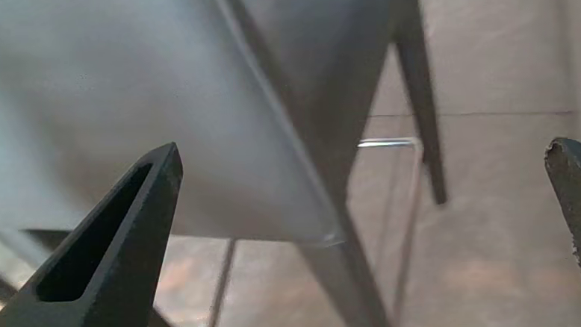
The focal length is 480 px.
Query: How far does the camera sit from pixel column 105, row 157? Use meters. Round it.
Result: 0.31
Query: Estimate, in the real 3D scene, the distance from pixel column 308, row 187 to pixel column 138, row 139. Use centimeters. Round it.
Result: 10
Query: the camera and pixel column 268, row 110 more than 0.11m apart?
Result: yes
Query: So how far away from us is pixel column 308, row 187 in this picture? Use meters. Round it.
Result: 0.30
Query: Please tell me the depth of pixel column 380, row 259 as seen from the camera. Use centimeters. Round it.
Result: 87
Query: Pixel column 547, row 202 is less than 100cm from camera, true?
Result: yes
